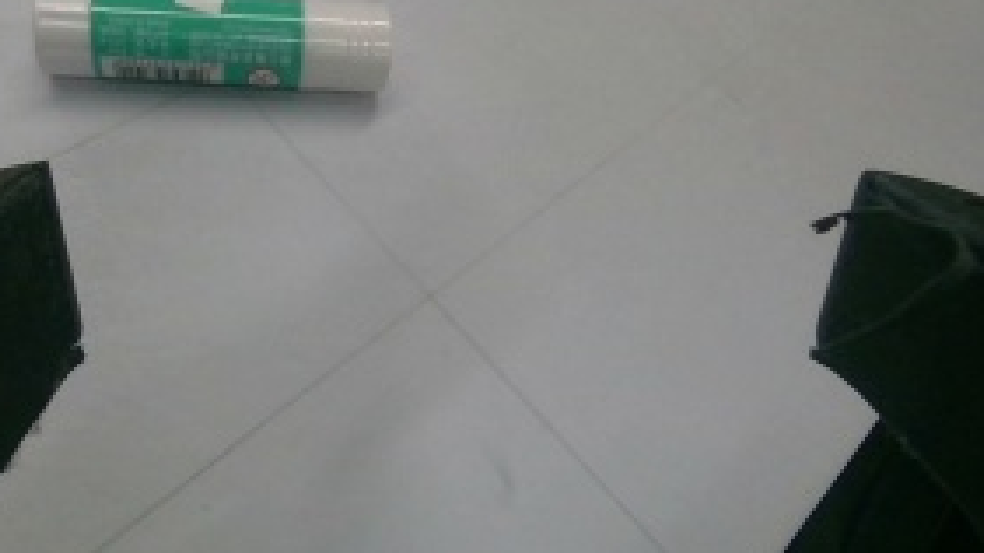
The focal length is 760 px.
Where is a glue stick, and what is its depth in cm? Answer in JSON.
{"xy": [208, 36], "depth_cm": 20.4}
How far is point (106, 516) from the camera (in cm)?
15.9
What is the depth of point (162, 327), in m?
0.183
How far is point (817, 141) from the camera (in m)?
0.262
